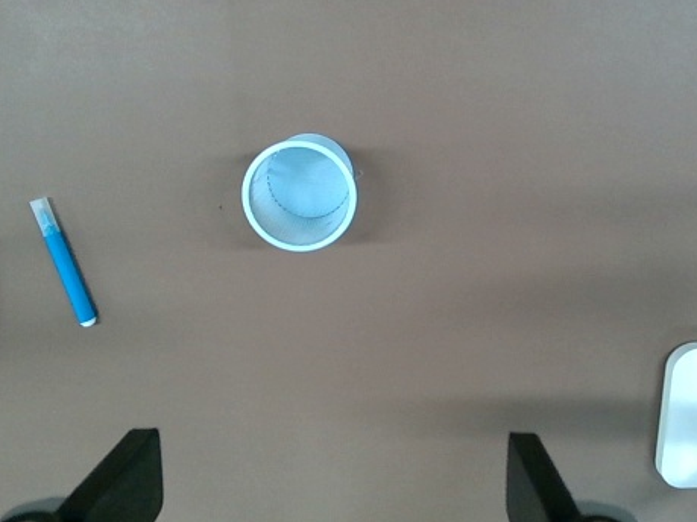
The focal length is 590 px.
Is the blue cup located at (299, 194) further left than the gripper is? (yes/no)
yes
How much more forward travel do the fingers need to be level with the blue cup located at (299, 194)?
approximately 0.403 m
